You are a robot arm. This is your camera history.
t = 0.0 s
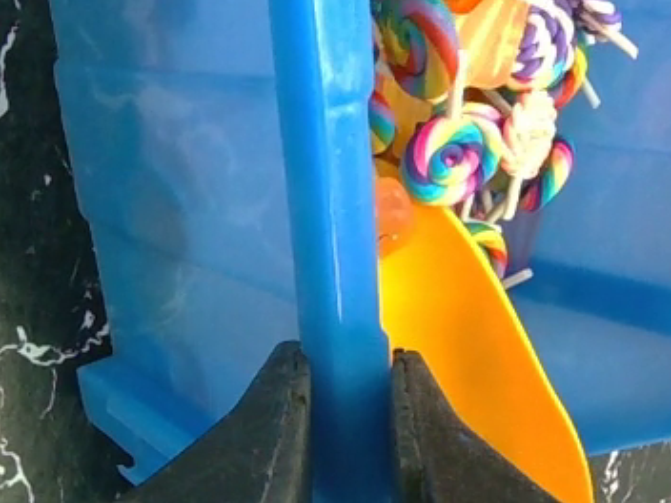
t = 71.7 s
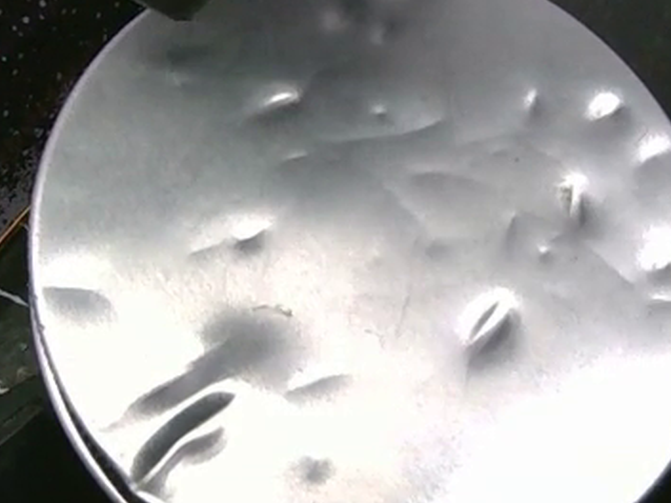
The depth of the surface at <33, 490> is 3.5 inches.
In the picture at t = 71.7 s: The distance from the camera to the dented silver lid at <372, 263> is 3.6 inches.
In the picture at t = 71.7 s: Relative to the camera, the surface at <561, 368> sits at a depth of 3.5 inches.
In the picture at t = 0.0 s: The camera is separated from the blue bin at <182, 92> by 6.1 inches.
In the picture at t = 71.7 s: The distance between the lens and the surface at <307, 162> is 3.8 inches.
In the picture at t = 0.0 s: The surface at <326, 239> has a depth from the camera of 4.7 inches.
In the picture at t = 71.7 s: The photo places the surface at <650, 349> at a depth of 3.6 inches.
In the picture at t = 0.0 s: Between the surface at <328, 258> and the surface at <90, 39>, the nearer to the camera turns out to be the surface at <328, 258>.
